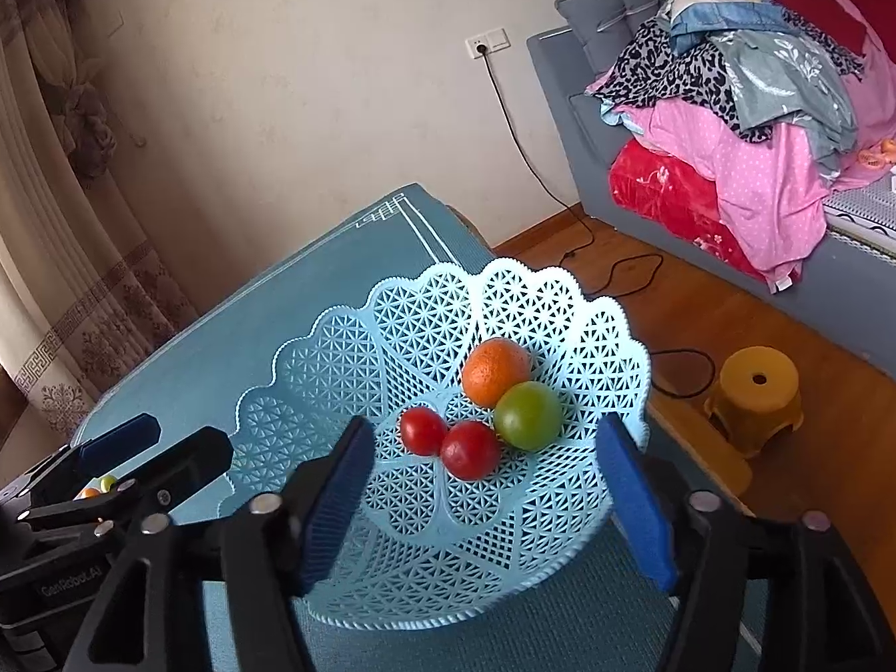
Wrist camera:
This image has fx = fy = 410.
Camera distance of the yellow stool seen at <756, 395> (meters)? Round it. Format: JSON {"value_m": 0.72}
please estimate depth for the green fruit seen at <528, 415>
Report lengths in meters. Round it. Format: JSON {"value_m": 0.18}
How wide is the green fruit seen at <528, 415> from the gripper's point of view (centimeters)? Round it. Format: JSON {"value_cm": 3}
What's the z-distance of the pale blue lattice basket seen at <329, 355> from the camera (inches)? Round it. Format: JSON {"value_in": 10}
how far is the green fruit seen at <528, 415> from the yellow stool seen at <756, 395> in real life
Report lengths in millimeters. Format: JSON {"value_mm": 789}
